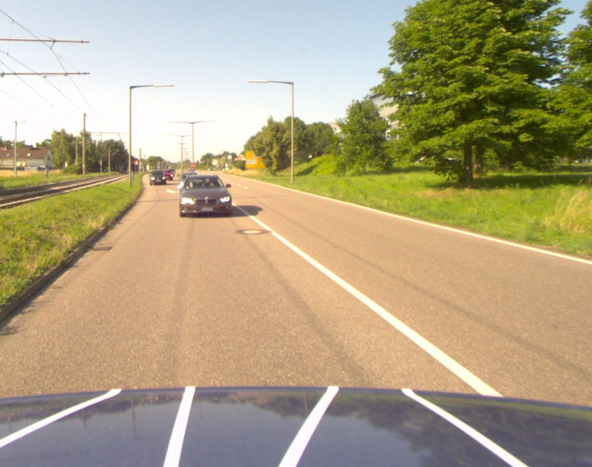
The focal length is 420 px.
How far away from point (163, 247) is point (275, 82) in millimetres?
28996

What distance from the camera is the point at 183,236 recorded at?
10811mm

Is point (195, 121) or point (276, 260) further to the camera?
point (195, 121)

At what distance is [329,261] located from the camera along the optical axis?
8.27 meters

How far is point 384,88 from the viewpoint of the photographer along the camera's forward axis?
2124 centimetres

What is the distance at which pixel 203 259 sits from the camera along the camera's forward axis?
26.3 feet

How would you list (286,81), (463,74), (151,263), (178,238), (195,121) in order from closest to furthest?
(151,263) → (178,238) → (463,74) → (286,81) → (195,121)

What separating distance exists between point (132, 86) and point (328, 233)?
27.9m

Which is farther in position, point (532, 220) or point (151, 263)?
point (532, 220)

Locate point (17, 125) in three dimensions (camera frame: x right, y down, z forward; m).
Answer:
(-36.53, -13.76, 47.57)

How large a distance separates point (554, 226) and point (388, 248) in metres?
4.71

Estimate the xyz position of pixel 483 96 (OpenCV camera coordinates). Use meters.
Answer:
(7.04, -5.51, 18.42)

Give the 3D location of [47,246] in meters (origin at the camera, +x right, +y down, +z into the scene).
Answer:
(-4.76, 0.32, 7.33)

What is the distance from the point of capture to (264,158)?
75.4 metres

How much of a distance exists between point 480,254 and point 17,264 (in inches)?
332

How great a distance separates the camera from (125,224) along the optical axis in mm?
13029

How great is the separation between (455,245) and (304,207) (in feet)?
28.0

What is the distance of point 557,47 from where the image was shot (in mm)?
18668

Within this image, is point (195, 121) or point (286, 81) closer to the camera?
point (286, 81)

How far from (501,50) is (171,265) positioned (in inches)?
660

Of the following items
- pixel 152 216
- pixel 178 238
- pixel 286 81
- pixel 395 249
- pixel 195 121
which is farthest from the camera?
pixel 195 121

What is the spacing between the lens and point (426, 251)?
9389mm

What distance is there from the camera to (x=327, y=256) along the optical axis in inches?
339
